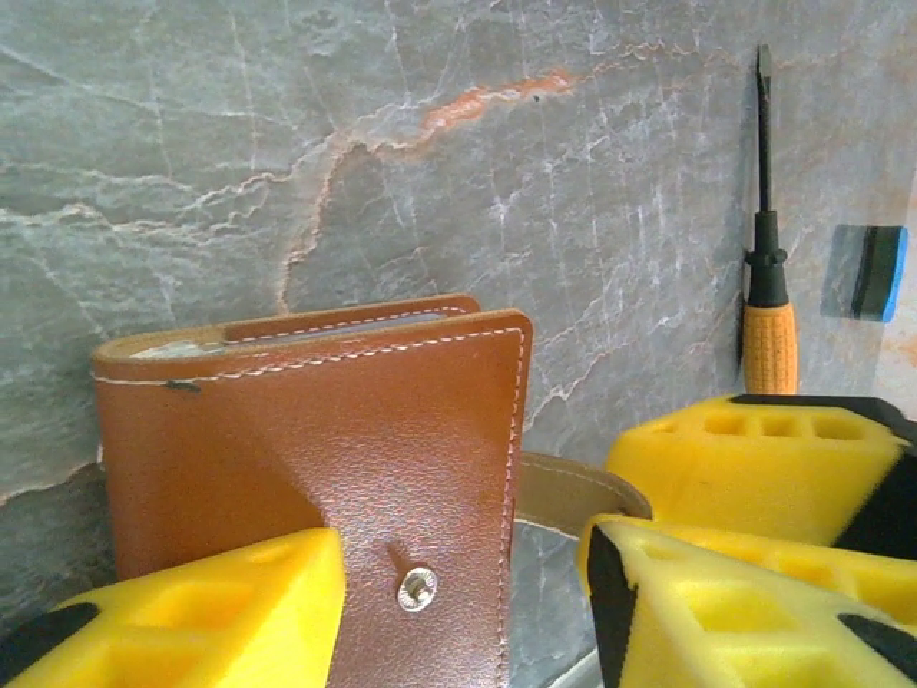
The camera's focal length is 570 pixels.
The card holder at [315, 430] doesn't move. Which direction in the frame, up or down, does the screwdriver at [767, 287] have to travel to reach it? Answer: Down
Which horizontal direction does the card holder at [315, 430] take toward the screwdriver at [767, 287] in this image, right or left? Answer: Right
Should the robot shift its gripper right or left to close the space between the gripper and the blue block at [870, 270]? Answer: Right
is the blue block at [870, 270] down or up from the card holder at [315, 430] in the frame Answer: Up
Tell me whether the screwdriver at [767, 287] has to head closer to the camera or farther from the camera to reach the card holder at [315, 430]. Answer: Closer
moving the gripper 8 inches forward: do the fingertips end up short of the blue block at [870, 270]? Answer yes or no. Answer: Yes
